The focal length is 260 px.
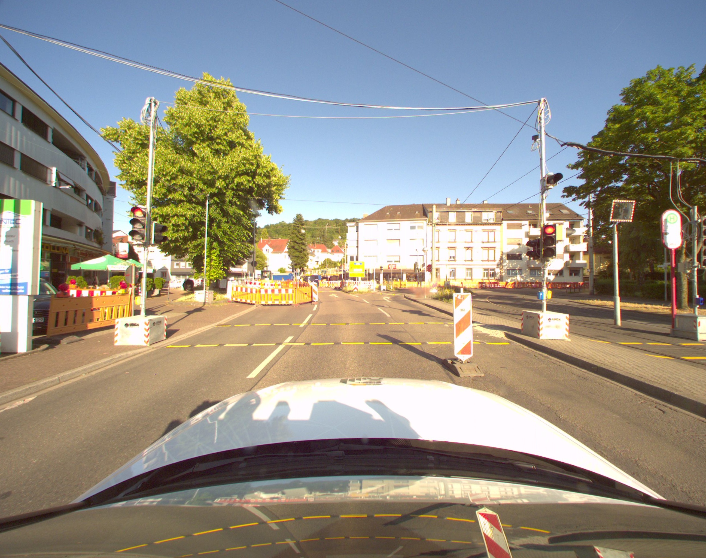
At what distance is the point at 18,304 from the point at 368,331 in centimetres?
760

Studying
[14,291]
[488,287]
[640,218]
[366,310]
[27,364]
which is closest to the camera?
[27,364]

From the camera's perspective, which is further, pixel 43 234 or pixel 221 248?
pixel 221 248

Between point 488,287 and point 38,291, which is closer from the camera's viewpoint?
point 38,291

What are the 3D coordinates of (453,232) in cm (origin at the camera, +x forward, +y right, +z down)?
(4762, 1720, -798)

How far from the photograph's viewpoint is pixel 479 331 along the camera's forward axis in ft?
25.0

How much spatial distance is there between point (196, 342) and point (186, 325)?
9.35 ft

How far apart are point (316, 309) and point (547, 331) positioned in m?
9.54

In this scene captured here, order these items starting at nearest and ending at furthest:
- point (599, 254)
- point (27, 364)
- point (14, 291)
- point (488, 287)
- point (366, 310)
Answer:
point (27, 364) → point (14, 291) → point (366, 310) → point (488, 287) → point (599, 254)

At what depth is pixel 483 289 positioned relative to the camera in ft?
120

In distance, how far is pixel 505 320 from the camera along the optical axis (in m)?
9.15

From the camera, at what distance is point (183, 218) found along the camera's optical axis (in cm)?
1442

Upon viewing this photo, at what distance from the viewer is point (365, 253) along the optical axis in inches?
1964

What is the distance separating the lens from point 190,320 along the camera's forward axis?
9.96 m

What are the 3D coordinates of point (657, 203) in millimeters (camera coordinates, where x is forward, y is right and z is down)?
(13054, 14820, -3612)

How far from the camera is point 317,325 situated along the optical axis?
338 inches

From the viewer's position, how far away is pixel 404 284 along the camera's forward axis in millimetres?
42258

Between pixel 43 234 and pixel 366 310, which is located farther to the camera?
pixel 366 310

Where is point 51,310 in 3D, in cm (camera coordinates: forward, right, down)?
(668, -776, 83)

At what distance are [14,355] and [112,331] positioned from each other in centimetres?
274

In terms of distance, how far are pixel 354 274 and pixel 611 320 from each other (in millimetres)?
21740

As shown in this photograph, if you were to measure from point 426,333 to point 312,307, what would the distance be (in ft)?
26.5

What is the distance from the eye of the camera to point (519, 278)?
153ft
